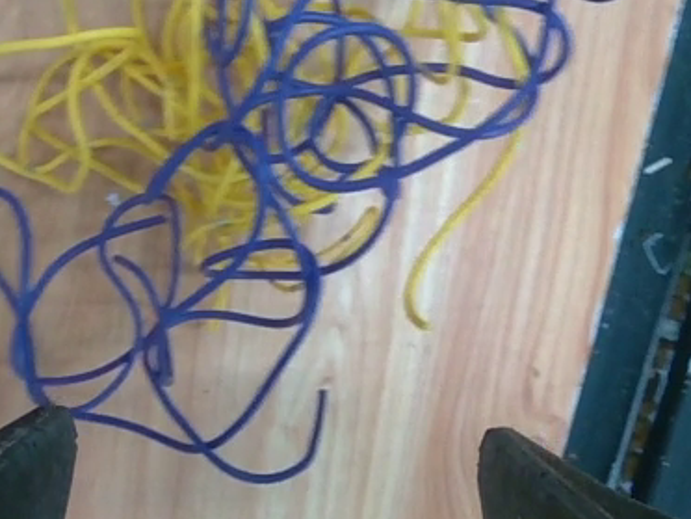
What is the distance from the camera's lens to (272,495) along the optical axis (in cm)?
22.5

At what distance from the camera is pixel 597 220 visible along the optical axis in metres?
0.229

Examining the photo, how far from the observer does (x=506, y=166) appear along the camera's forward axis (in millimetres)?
214

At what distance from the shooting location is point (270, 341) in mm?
210

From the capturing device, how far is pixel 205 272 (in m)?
0.198

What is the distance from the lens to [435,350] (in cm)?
22.7

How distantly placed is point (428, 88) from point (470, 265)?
4.9cm

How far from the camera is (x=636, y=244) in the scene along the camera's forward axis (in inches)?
9.92

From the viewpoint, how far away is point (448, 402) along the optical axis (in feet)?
0.765

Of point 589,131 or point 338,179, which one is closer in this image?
point 338,179

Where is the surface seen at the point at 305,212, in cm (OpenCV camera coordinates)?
(-1.0, -1.1, 19.9)

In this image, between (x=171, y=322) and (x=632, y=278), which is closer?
(x=171, y=322)

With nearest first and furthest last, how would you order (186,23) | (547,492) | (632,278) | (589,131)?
(547,492)
(186,23)
(589,131)
(632,278)

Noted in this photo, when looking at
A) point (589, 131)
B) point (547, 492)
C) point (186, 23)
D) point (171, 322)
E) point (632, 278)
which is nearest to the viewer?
point (547, 492)

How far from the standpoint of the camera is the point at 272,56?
0.181 meters

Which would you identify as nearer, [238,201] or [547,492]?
[547,492]

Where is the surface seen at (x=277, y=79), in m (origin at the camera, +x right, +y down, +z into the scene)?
(-0.016, -0.041, 0.187)

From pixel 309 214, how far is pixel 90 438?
0.081 metres

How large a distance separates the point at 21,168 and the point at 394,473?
0.440 feet

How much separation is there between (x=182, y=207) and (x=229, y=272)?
0.020 meters

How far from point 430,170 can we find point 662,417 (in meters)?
0.124

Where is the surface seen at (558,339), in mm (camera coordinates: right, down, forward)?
(61, 24, 238)

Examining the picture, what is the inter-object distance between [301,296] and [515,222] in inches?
2.42
